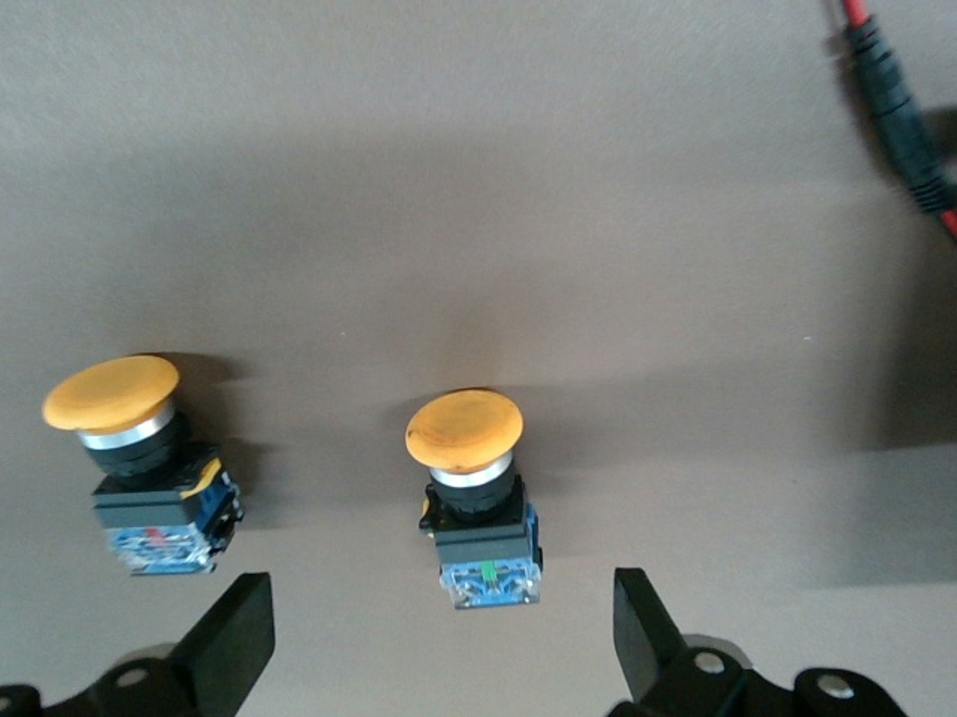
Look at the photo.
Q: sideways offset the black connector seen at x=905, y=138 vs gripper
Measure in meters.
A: Best guess: 0.128 m to the right.
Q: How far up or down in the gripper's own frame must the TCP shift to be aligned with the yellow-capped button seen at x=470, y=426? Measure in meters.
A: You'd move 0.041 m up.
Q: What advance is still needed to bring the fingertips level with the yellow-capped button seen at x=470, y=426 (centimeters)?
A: About 2.4 cm along the axis.
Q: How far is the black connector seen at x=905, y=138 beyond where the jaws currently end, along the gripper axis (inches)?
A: 0.3 in from the fingertips.
